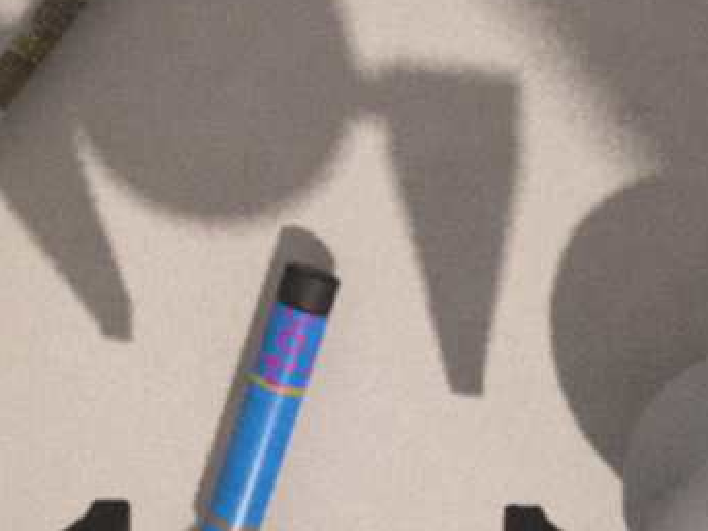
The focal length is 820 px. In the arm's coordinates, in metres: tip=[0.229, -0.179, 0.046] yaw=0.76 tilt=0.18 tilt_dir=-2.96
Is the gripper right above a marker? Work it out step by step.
Marker: pixel (263, 428)
Where the gripper would land: (341, 464)
Offset right in the image: about -0.018 m
Offset up in the image: about 0.013 m
Image right, in the arm's axes = (cos(yaw), sin(yaw)) = (cos(0.76), sin(0.76)) = (0.725, 0.689)
Image up, in the arm's axes = (-sin(yaw), cos(yaw)) = (-0.689, 0.725)
Move = offset right * image right + offset up * image up = -0.018 * (0.725, 0.689) + 0.013 * (-0.689, 0.725) = (-0.022, -0.003) m
New position = tip + move = (0.229, -0.179) + (-0.022, -0.003) = (0.207, -0.182) m
Length of the move = sqrt((-0.022)^2 + (-0.003)^2) = 0.022 m
Lined up (within 0.02 m)? 0.022 >= 0.02, so no
